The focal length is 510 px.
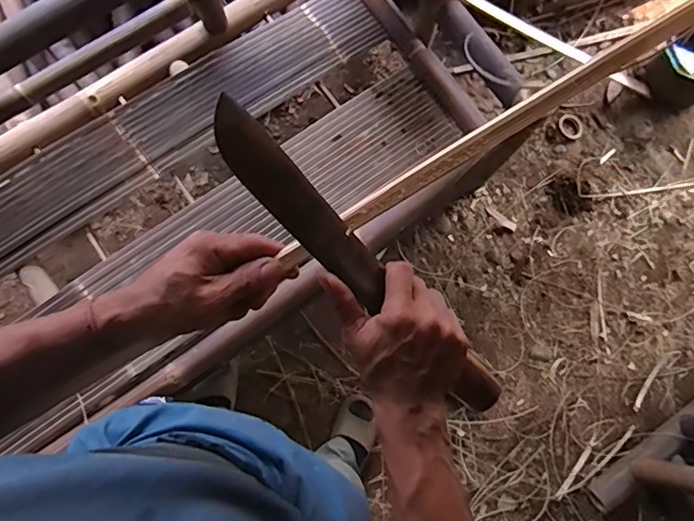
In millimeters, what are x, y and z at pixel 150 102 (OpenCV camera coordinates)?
(-448, -360, 1162)

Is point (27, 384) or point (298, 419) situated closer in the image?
point (27, 384)

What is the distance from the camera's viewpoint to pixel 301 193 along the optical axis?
1.262 ft

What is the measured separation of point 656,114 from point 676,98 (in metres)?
0.065

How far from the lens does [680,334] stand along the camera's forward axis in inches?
56.50

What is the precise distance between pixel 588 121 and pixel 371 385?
4.758ft

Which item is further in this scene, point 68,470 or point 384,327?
point 384,327

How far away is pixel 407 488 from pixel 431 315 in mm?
131

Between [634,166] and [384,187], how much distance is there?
864mm

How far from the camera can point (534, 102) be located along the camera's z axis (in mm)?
390

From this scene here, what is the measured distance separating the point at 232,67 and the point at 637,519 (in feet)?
5.015

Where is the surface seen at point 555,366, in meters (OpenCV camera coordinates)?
(0.581, 0.296, 1.421)

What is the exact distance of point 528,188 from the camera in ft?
4.975

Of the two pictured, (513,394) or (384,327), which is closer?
(384,327)

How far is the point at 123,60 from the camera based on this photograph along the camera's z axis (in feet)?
3.860

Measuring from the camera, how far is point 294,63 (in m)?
1.217

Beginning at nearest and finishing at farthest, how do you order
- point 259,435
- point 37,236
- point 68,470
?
point 68,470 → point 259,435 → point 37,236

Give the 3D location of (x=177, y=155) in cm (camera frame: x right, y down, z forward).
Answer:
(-37.9, -23.5, 114.6)

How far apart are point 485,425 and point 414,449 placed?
1.075m

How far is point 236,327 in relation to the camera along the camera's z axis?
3.638 feet

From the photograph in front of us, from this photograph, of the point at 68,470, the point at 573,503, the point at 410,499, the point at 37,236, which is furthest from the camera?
the point at 573,503

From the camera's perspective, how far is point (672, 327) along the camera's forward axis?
4.717 ft

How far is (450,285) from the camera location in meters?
1.459
